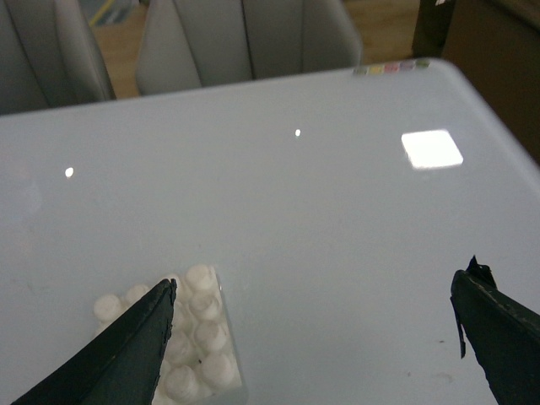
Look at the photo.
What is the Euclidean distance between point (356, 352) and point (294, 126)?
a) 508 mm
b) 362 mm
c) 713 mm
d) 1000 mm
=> b
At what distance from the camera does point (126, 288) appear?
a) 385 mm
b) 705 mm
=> a
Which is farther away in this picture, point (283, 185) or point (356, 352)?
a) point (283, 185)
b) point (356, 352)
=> a
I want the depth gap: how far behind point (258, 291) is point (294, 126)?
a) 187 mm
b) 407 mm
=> a
